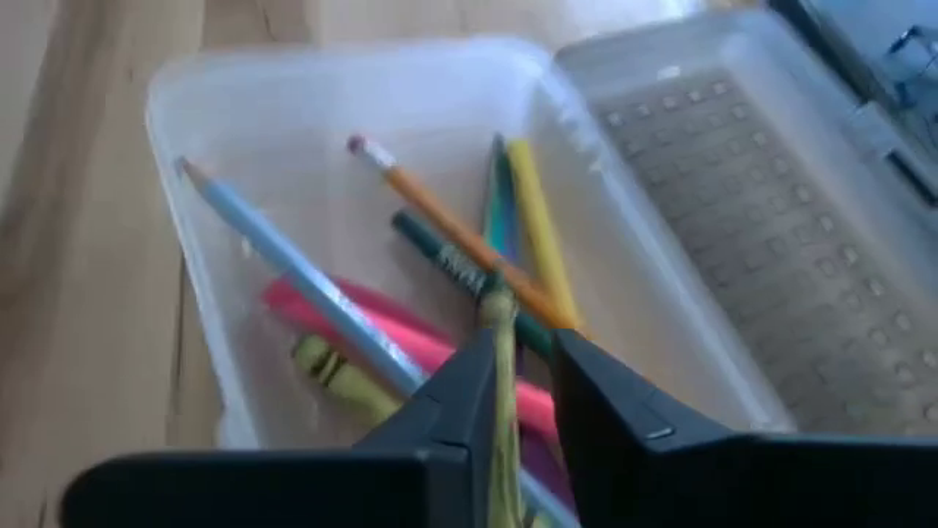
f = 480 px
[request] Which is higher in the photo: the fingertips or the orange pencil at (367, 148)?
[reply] The orange pencil at (367, 148)
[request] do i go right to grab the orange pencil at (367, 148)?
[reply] Nope
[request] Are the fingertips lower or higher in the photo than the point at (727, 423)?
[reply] Higher
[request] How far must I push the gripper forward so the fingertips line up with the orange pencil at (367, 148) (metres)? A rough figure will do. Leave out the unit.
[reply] 0.08
